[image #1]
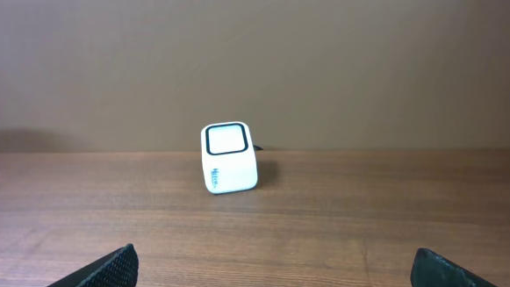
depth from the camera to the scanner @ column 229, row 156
It's 475 millimeters away.
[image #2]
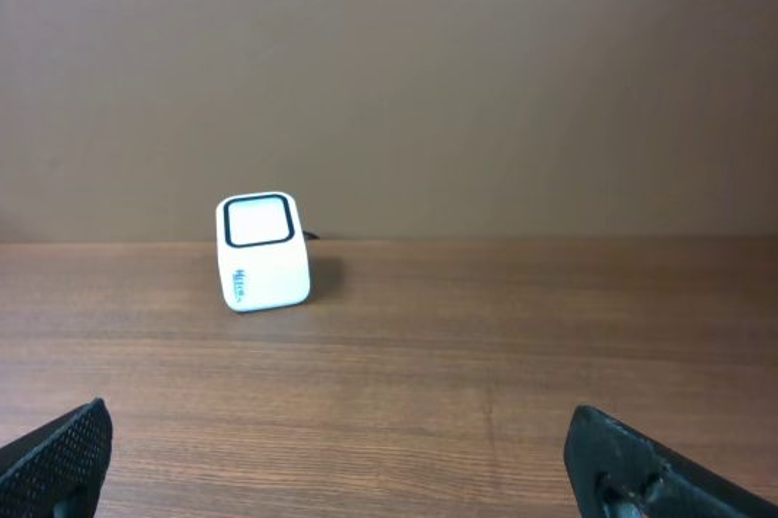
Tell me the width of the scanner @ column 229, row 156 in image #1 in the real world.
Around 89 millimeters across.
